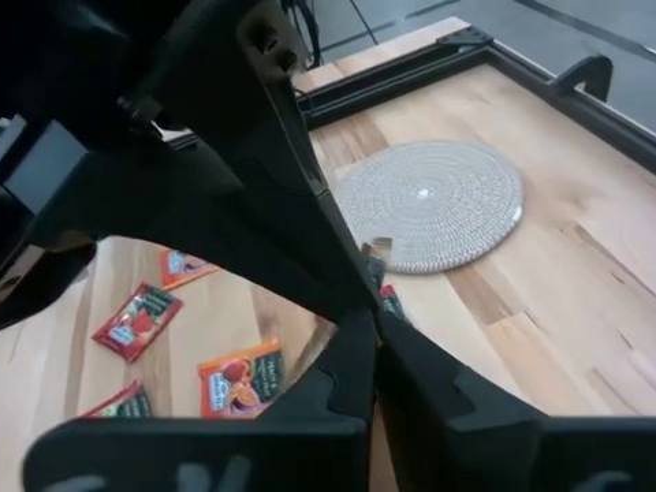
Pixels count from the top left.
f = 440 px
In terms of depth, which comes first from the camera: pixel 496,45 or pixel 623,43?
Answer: Pixel 496,45
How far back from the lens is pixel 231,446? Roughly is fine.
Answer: 4 cm
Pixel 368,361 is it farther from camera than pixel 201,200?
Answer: Nope
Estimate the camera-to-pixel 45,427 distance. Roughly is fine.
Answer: 39 cm
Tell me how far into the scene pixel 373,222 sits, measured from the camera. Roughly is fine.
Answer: 45 cm
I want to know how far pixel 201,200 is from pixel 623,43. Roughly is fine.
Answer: 270 cm
